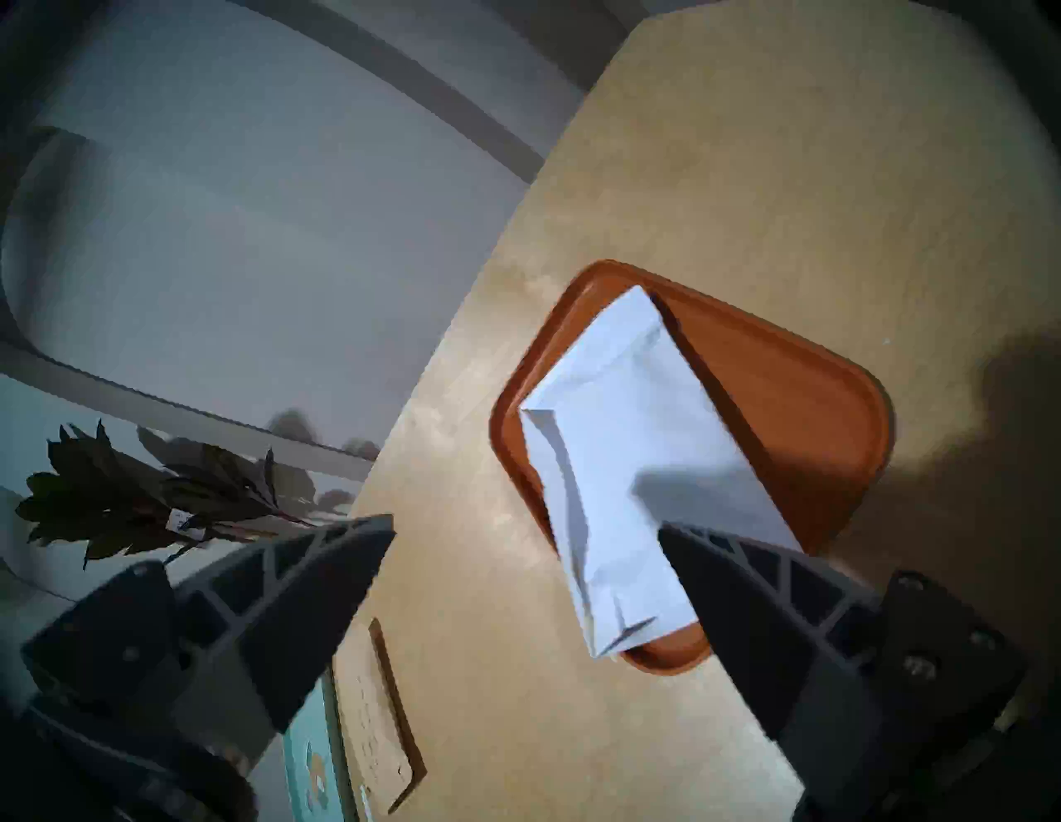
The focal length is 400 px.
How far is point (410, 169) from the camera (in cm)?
117.5
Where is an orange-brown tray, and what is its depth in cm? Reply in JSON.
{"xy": [808, 418], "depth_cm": 16.7}
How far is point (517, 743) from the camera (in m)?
0.232
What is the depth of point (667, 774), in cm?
16.1
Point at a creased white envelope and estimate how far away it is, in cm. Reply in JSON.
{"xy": [631, 449], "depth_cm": 20.8}
